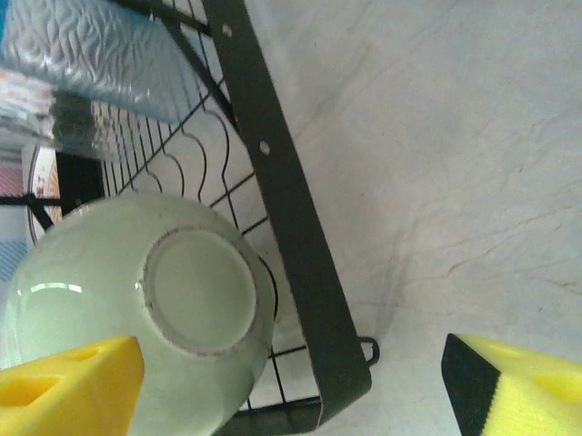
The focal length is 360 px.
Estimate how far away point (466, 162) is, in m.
0.193
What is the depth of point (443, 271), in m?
0.200
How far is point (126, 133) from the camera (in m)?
0.410
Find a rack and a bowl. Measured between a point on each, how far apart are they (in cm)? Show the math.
Rack: pixel (229, 158), depth ≈ 29.0 cm
Bowl: pixel (150, 267), depth ≈ 17.1 cm
Offset in the image plane ≈ 7.5 cm
Depth offset = 29.0 - 17.1 = 11.9 cm
Distance = √(offset in the image plane² + depth offset²) = √(7.5² + 11.9²) = 14.1 cm
